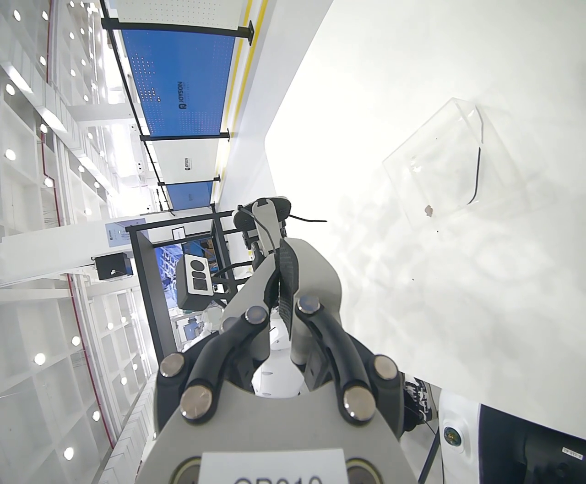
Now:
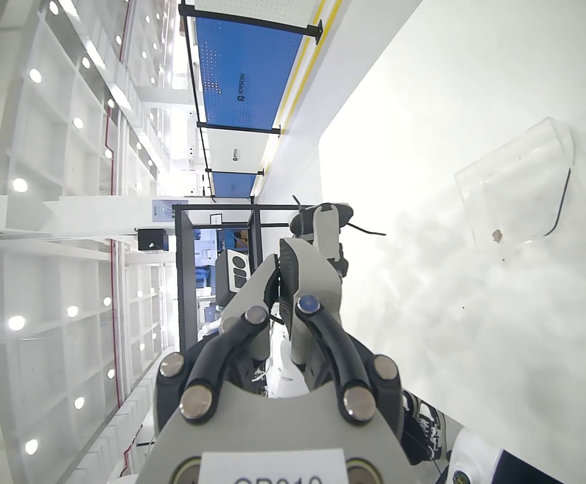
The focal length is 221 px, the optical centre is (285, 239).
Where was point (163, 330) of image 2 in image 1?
[143, 358]
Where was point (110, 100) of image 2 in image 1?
[42, 125]
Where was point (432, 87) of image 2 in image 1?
[356, 81]
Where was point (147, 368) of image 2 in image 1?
[134, 401]
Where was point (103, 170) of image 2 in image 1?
[46, 201]
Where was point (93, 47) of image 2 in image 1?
[16, 72]
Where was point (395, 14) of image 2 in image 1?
[324, 8]
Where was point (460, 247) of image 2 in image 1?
[402, 225]
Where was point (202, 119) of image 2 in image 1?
[145, 132]
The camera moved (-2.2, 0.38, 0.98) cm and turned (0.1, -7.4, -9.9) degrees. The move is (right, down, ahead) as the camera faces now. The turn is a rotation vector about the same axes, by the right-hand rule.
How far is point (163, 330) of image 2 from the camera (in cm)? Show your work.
Match in image 1: (143, 358)
Lens distortion: small
With the camera's turn undone = (143, 358) rotated by (-0.1, 7.4, 9.9) degrees = (164, 328)
Shift in y = 328 − 330 = -2 px, too small to triangulate
Depth ≈ 526.8 cm
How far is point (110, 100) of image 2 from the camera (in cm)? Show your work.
Match in image 1: (42, 125)
Lens distortion: too large to triangulate
Depth ≈ 358.8 cm
